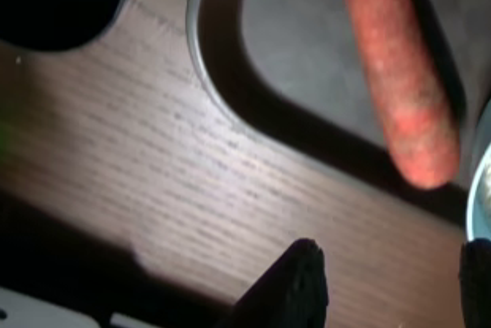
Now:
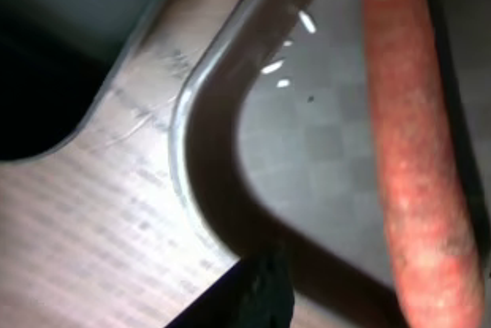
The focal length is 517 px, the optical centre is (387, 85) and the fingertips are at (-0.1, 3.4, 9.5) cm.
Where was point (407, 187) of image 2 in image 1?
[380, 52]
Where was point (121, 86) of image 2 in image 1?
out of view
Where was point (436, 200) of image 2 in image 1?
[405, 59]
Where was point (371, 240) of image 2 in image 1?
[364, 110]
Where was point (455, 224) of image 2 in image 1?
[424, 79]
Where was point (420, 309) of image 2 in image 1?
[404, 154]
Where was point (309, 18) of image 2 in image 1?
out of view
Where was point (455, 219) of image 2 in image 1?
[424, 75]
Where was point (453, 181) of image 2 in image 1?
[419, 43]
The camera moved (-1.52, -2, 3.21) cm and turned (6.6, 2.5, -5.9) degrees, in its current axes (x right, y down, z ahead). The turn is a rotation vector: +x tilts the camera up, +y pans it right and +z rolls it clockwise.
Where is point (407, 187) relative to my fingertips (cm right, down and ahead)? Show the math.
Same point in image 1: (380, 52)
Lens distortion: small
With the camera's turn undone = (380, 52) rotated by (-6.6, -2.5, 5.9) degrees = (358, 110)
Parallax in y = 110 - 187 = -77 px
Pixels from centre = 110 - 85 = 25 px
Depth = (focal length × move down - pixels from centre × move ahead) / parallax = (517 × (-2) - 25 × 3.21) / (-77) = (-1034 - 80.25) / (-77) = -1114.25 / (-77) = 14.5 cm
Right of the camera = (x - centre x) × depth / focal length = (407 - 387) × 14.5 / 517 = 0.6 cm
Down from the camera = (y - centre y) × depth / focal length = (187 - 85) × 14.5 / 517 = 2.9 cm
From the fingertips = (right, down, depth) - fingertips = (0.6, 2.9, 14.5) - (-0.1, 3.4, 9.5) = (0.7, -0.5, 5.0) cm
Between the fingers? no
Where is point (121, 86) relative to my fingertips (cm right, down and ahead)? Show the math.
Same point in image 1: out of view, so can't triangulate
Depth ≈ 15.6 cm
Right of the camera = (x - centre x) × depth / focal length = (121 - 387) × 15.6 / 517 = -8.0 cm
Down from the camera = (y - centre y) × depth / focal length = (86 - 85) × 15.6 / 517 = 0.0 cm
From the fingertips = (right, down, depth) - fingertips = (-8.0, 0.0, 15.6) - (-0.1, 3.4, 9.5) = (-7.9, -3.4, 6.1) cm
Between the fingers? no
